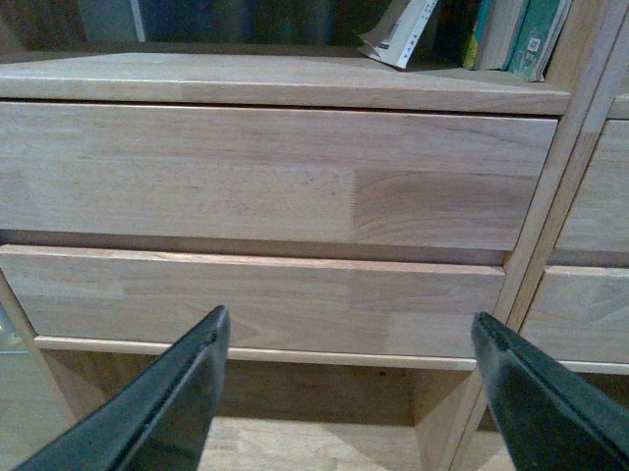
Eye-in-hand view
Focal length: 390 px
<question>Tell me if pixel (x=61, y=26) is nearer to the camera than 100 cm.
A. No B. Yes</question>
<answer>B</answer>
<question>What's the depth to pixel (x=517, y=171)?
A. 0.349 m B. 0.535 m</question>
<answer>A</answer>
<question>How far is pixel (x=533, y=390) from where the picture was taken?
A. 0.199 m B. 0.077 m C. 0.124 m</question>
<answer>B</answer>
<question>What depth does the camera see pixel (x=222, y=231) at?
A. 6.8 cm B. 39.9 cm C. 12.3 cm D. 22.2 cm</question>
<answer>B</answer>
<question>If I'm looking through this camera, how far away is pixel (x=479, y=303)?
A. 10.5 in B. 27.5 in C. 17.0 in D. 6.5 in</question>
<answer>C</answer>
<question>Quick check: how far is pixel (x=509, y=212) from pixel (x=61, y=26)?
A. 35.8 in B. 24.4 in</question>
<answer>B</answer>
